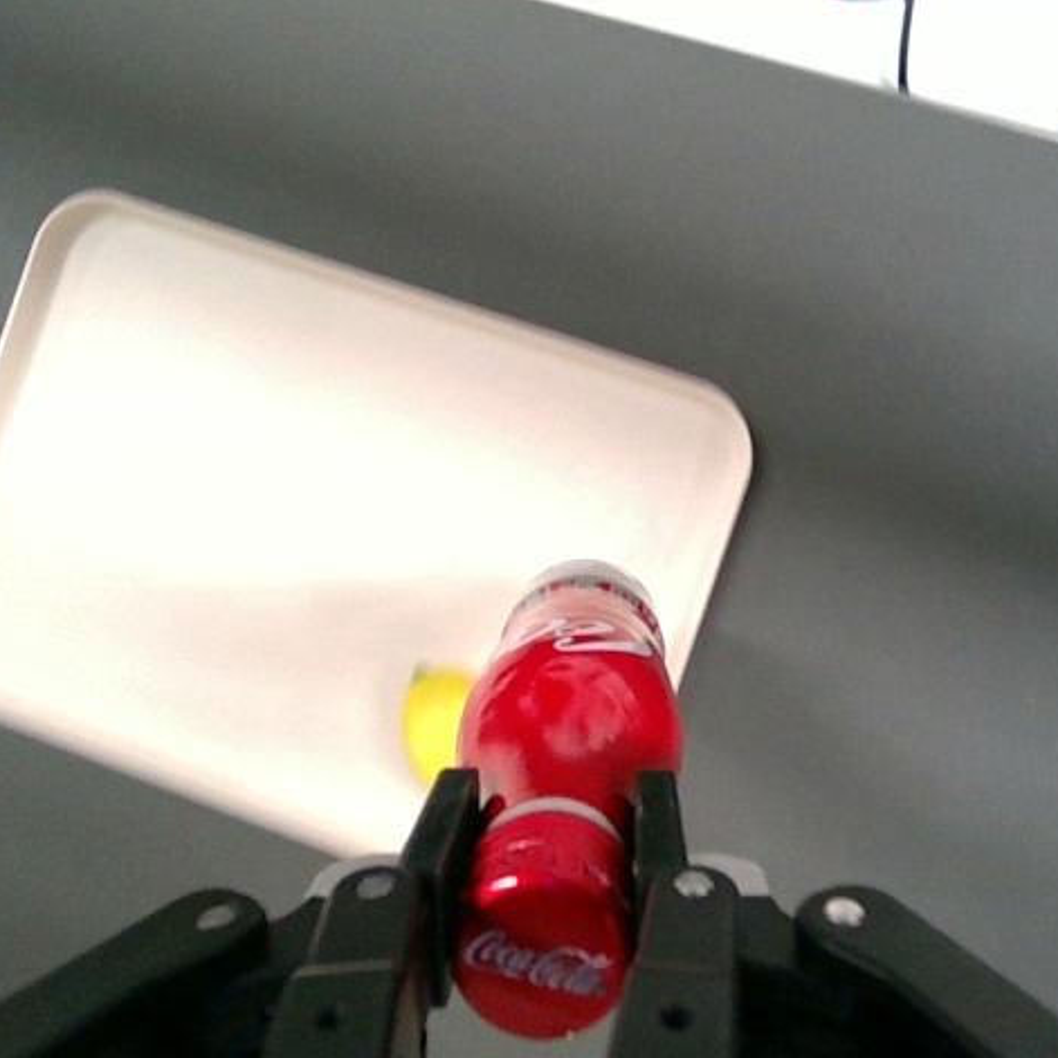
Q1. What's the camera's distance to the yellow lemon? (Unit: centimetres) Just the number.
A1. 39.7

